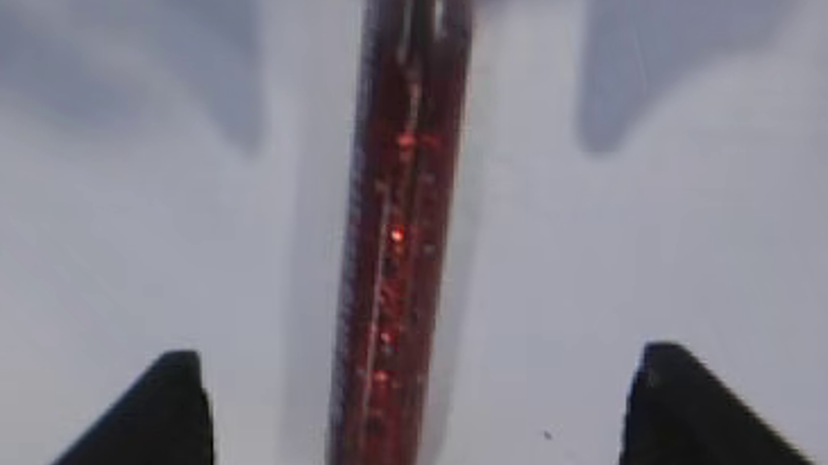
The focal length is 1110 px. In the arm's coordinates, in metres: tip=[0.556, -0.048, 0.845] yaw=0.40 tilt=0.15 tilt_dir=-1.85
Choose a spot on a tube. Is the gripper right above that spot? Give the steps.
Tube: at (407, 166)
Going straight down, the gripper lands at: (432, 196)
Offset right in the picture ~ -0.003 m
Offset up in the picture ~ 0.005 m
Picture right, in the arm's axes = (cos(yaw), sin(yaw)) = (cos(0.40), sin(0.40)) = (0.921, 0.389)
Picture up, in the arm's axes = (-sin(yaw), cos(yaw)) = (-0.389, 0.921)
Move = offset right * picture right + offset up * picture up = -0.003 * (0.921, 0.389) + 0.005 * (-0.389, 0.921) = (-0.005, 0.003) m
Goal = tip + move = (0.556, -0.048) + (-0.005, 0.003) = (0.551, -0.045) m
Length of the move = sqrt((-0.005)**2 + 0.003**2) = 0.006 m
Lined up (within 0.02 m)? 0.006 < 0.02, so yes
